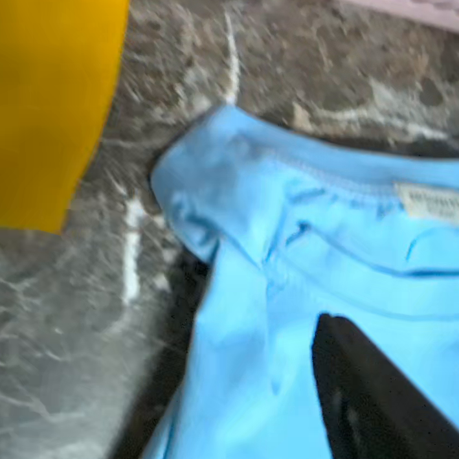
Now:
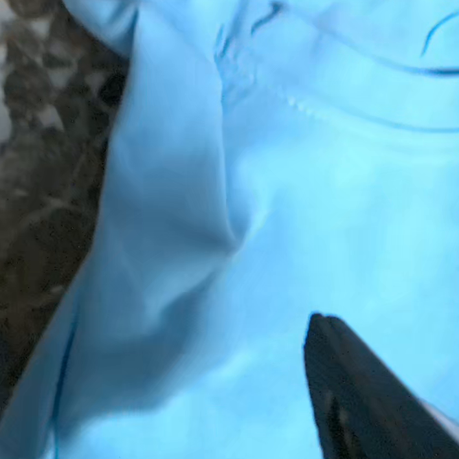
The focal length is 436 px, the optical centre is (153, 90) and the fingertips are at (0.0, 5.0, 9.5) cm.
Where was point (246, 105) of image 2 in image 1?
[281, 297]
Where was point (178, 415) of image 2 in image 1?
out of view
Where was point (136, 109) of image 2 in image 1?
[212, 300]
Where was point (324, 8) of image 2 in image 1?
[335, 227]
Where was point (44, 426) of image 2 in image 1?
out of view
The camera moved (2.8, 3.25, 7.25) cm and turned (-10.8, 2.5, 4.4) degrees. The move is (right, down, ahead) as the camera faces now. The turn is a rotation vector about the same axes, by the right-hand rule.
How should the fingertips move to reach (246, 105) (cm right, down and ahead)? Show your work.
In image 1: (281, 297)
Lens distortion: small, but non-square pixels can throw off triangulation
Depth: about 12.2 cm
Right of the camera = (x - centre x) * depth / focal length = (246 - 153) * 12.2 / 436 = 2.6 cm
Down from the camera = (y - centre y) * depth / focal length = (105 - 90) * 12.2 / 436 = 0.4 cm
Offset = (right, down, depth) - fingertips = (2.6, 0.4, 12.2) - (0.0, 5.0, 9.5) = (2.6, -4.6, 2.7) cm
Between the fingers? no
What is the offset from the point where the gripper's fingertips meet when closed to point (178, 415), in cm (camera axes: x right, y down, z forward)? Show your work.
In image 1: out of view, so can't triangulate
Depth: about 10.7 cm
Right of the camera: about 0.6 cm
Down from the camera: about 7.5 cm
Offset = (right, down, depth) - fingertips = (0.6, 7.5, 10.7) - (0.0, 5.0, 9.5) = (0.6, 2.5, 1.2) cm
Between the fingers? no
